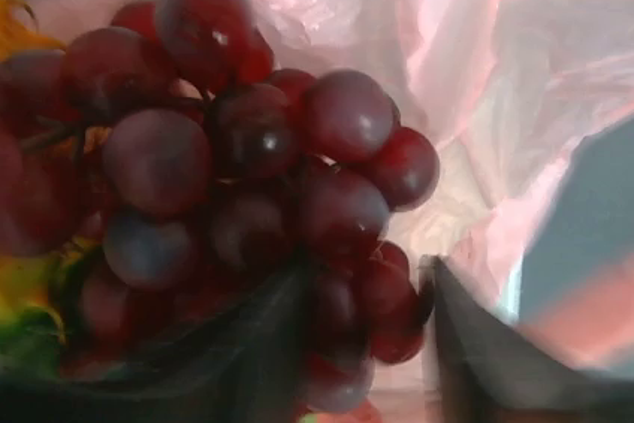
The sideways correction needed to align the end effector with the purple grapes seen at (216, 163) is 37 mm to the left.
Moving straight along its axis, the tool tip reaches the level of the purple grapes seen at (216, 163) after 14 mm.
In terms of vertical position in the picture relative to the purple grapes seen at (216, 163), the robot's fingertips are further down.
